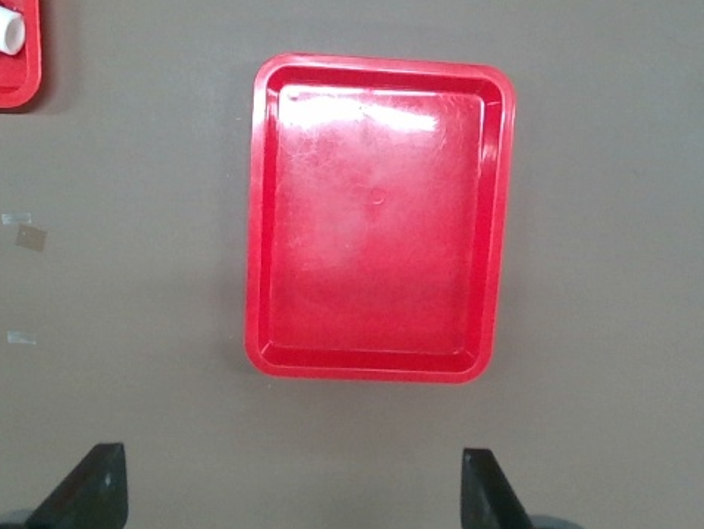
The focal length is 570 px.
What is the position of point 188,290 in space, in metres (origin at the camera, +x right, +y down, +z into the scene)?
(-0.179, 0.028, 0.621)

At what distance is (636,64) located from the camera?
1.984 feet

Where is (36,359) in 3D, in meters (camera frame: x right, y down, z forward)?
(-0.351, 0.106, 0.624)

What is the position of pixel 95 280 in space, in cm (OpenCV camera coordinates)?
(-28.0, 1.7, 61.4)

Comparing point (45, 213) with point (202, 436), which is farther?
point (202, 436)

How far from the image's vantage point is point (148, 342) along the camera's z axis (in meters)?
0.628

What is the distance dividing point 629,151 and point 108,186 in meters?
0.561

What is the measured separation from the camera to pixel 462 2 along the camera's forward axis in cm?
58.6

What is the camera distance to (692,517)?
2.281 feet

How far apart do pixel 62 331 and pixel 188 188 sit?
0.698 ft

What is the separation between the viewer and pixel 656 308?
0.650 meters

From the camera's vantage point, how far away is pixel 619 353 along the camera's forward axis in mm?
657

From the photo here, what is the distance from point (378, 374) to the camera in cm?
61.3

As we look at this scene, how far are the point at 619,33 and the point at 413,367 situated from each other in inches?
16.29

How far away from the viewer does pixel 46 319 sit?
2.026ft

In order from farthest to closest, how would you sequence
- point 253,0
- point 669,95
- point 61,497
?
point 669,95 → point 253,0 → point 61,497

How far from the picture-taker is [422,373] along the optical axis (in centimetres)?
61.3

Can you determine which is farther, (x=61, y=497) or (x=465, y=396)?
(x=465, y=396)

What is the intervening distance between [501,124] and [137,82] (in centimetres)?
37.6

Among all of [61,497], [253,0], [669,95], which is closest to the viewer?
[61,497]

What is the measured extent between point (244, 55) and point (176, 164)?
134 millimetres

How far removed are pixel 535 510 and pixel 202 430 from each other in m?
0.401

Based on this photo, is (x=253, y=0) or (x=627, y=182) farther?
(x=627, y=182)
